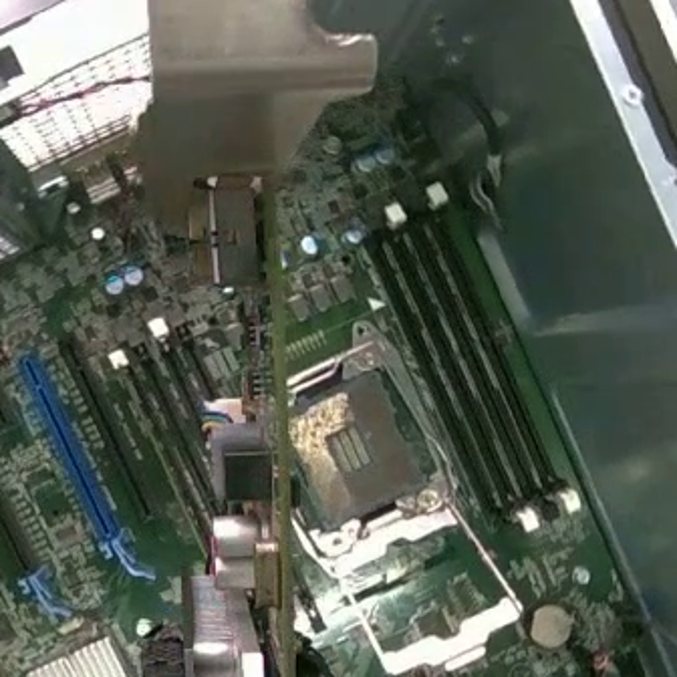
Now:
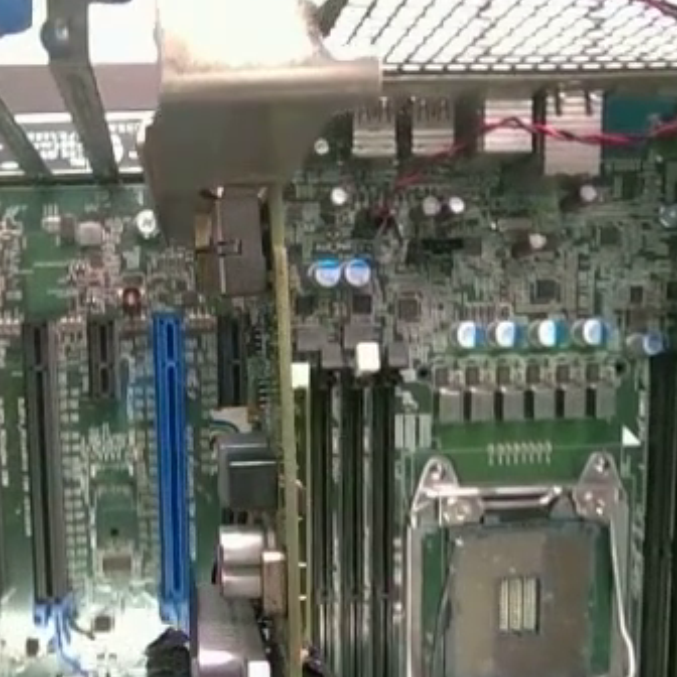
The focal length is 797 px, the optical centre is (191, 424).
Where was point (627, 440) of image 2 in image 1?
[375, 305]
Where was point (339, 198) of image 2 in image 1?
[99, 234]
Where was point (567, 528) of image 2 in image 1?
[358, 383]
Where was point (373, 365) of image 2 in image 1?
[164, 331]
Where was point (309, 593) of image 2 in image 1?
[200, 500]
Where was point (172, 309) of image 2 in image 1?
[28, 351]
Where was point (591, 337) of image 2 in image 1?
[309, 249]
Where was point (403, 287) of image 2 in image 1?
[173, 271]
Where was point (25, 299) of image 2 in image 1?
out of view
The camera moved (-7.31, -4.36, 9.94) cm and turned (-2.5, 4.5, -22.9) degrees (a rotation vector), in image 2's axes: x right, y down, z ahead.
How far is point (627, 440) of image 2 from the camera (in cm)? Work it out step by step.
Match in image 1: (375, 305)
Lens distortion: small
With the camera's turn undone = (375, 305) rotated by (2.5, -4.5, 22.9) degrees = (351, 340)
Disparity in x = 351 - 627 = -276 px
Pixels from centre = 351 - 191 = 160 px
Depth = (focal length * move right - pixels from centre * move ahead) / disparity = (797 * (-7.31) - 160 * 9.94) / (-276) = (-5826.07 - 1590.4) / (-276) = -7416.47 / (-276) = 26.9 cm
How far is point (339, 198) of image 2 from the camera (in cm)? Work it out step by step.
Match in image 1: (99, 234)
Lens distortion: small
With the camera's turn undone = (99, 234) rotated by (2.5, -4.5, 22.9) degrees = (125, 162)
Disparity in x = 125 - 339 = -214 px
Pixels from centre = 125 - 191 = -66 px
Depth = (focal length * move right - pixels from centre * move ahead) / disparity = (797 * (-7.31) - (-66) * 9.94) / (-214) = (-5826.07 - (-656.04)) / (-214) = -5170.03 / (-214) = 24.2 cm
